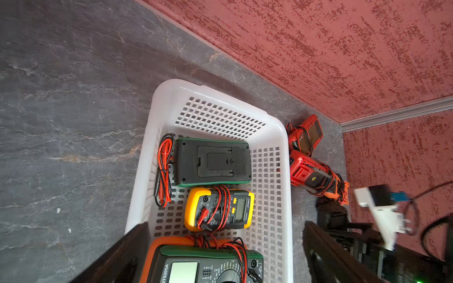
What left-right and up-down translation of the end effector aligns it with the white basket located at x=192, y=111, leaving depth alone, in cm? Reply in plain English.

Aligning the claw with the white basket in the gripper frame takes 5.5 cm to the left and 0.7 cm up.

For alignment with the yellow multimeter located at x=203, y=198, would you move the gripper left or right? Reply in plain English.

In this image, the yellow multimeter sits on the gripper's left.

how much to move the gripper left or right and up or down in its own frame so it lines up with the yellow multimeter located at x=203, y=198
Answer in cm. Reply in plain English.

To center the yellow multimeter located at x=203, y=198 on the tool axis, the gripper moves 3.5 cm to the left and 11.2 cm down.

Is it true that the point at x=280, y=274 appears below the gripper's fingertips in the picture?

Yes.

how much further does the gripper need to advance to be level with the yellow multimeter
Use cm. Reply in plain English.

In the gripper's forward direction, the gap from the tips to the yellow multimeter measures 13.3 cm.

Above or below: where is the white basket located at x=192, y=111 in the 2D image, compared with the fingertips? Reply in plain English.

The white basket located at x=192, y=111 appears above the fingertips in the 2D image.

